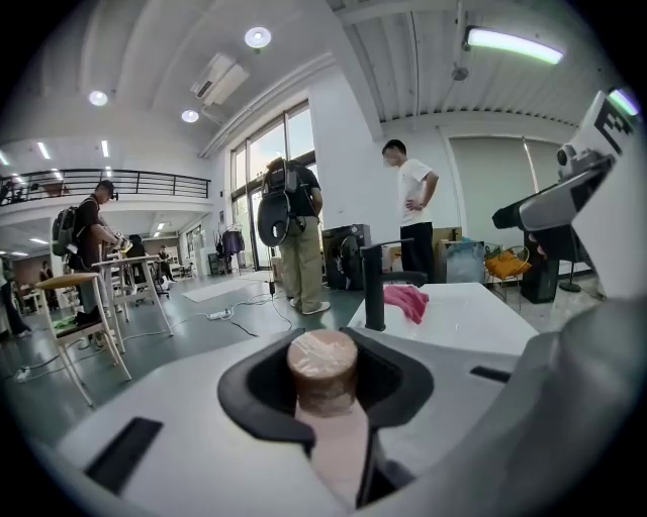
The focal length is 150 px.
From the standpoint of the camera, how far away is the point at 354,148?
246.9 centimetres

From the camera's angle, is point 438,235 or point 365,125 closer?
point 438,235

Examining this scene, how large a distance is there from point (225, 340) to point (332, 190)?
2.814m

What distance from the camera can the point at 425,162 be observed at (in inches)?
77.77

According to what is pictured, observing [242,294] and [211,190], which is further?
[211,190]

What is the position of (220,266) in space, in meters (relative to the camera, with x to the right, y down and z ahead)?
(-3.466, 0.340, 4.637)

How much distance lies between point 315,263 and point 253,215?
12.521 feet

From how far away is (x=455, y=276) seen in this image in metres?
1.577

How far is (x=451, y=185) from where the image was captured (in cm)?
185.7

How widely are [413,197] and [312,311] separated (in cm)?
145.4

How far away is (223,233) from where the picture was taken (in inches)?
166.19

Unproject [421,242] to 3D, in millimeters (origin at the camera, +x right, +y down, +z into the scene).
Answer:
(891, -121, 1245)

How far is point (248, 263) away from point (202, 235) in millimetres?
2600

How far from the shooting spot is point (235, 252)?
4316 mm

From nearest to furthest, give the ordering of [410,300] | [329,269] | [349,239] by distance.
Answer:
[410,300] < [349,239] < [329,269]

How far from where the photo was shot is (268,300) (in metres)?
1.918

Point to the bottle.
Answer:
(325, 376)

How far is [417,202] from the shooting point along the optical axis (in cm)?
119.3
